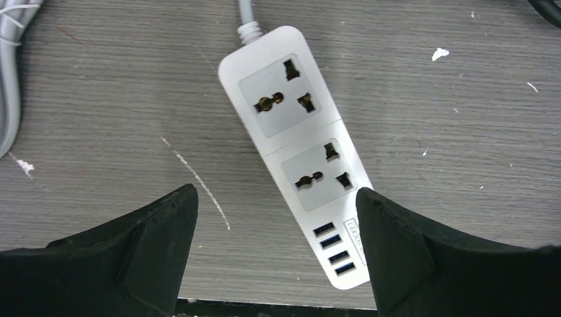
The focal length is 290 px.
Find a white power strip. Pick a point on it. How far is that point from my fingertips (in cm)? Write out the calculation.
Where the fingertips would meet: at (275, 194), depth ≈ 14.9 cm
White power strip: at (298, 145), depth ≈ 15.7 cm
Ahead = object depth - fingertip depth = 15.7 - 14.9 = 0.8 cm
Right of the fingertips ≈ 1.2 cm
Down from the fingertips ≈ -2.6 cm
Total distance = sqrt(ahead^2 + right^2 + down^2) = sqrt(0.8^2 + 1.2^2 + (-2.6)^2) = 3.0 cm
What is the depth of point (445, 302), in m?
0.069
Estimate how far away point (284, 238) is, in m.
0.206
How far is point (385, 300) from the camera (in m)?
0.108
